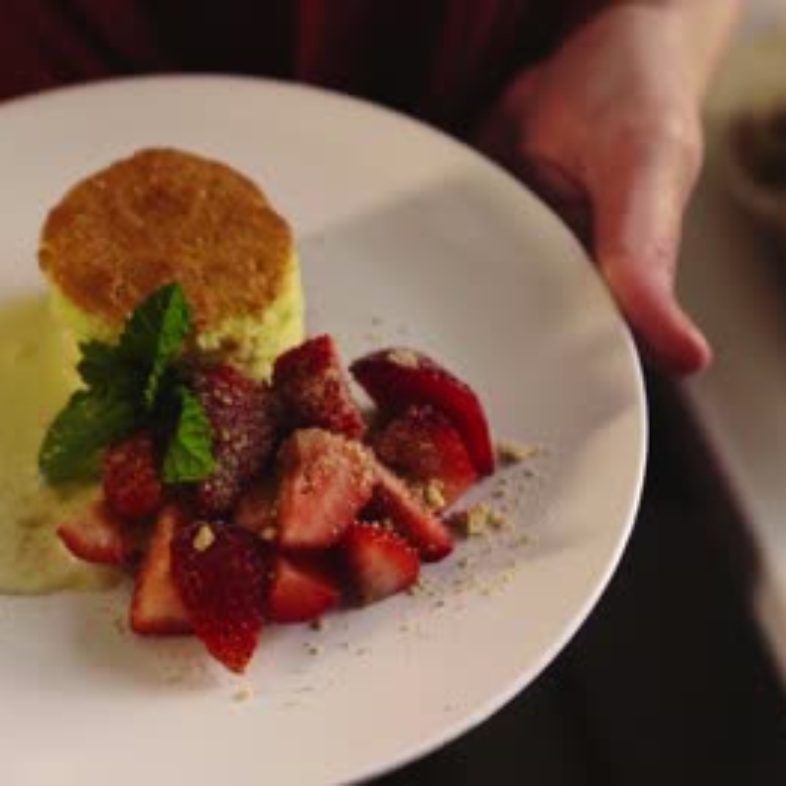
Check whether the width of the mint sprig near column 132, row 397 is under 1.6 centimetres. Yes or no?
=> no
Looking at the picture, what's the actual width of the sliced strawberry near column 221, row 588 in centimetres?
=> 2.0 centimetres
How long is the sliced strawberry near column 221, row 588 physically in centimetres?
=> 3.4 centimetres
